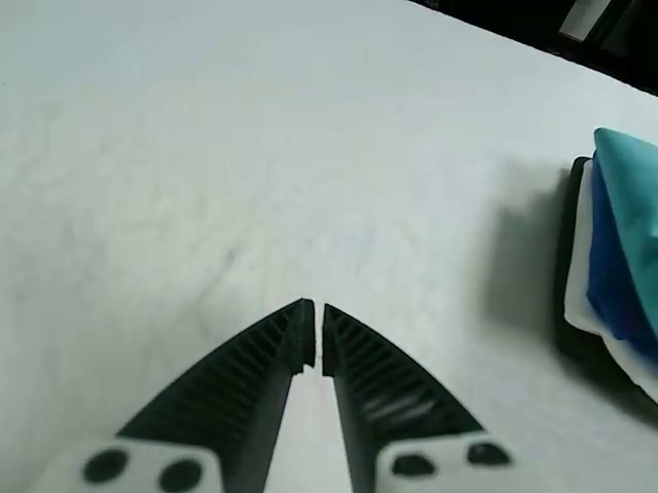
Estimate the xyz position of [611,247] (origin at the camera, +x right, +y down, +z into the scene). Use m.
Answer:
(0.108, 0.000, 0.185)

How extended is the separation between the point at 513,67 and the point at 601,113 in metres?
0.073

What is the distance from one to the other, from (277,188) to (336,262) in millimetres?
52

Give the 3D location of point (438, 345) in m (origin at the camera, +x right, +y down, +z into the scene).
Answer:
(0.043, 0.043, 0.201)

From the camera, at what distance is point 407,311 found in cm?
20.8

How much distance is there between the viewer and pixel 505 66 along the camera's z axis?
353mm

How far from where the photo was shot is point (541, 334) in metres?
0.215

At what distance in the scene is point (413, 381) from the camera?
10.1 cm

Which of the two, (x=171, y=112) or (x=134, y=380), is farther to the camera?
(x=171, y=112)

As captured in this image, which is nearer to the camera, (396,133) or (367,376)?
(367,376)

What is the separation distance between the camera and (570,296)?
201 millimetres

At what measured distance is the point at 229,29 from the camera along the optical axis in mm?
308

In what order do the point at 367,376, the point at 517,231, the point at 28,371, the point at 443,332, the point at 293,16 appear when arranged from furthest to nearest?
the point at 293,16
the point at 517,231
the point at 443,332
the point at 28,371
the point at 367,376

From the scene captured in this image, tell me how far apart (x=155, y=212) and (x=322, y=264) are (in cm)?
8.0

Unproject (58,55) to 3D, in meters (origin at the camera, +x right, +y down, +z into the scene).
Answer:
(-0.158, -0.107, 0.260)

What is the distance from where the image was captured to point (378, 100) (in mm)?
297

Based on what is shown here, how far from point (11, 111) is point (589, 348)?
29.5 cm

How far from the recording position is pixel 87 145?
0.229m

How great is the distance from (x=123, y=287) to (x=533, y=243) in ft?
0.659

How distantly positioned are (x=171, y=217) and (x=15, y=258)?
6.2cm

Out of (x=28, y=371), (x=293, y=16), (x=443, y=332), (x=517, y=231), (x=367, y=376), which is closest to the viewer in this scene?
(x=367, y=376)

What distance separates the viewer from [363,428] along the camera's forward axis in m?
0.086

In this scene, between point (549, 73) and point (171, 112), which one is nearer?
point (171, 112)
